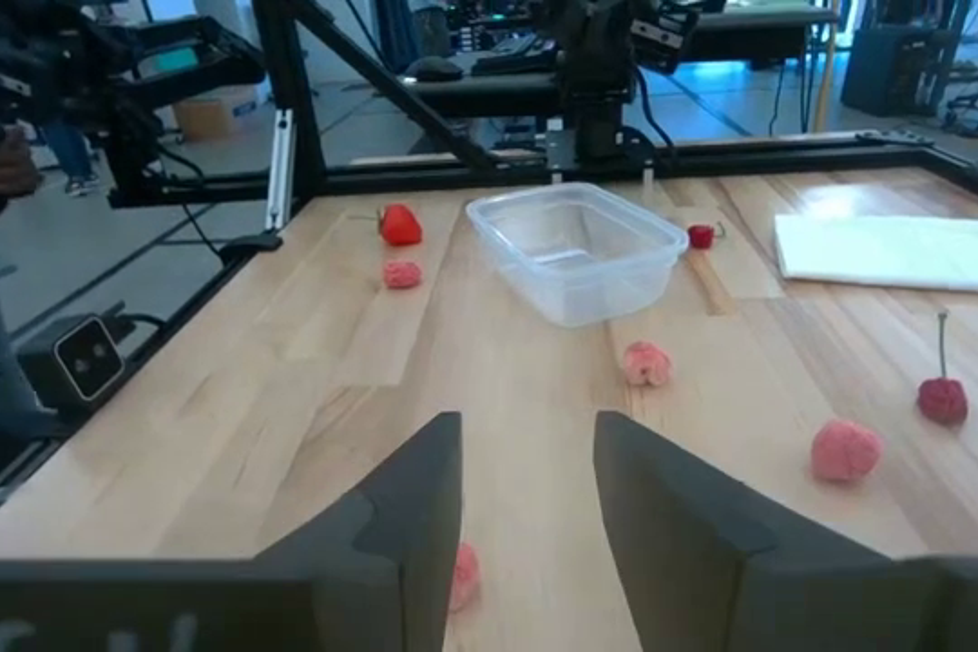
tool tip to the long stem at (942, 316) (centimeters)	41.1
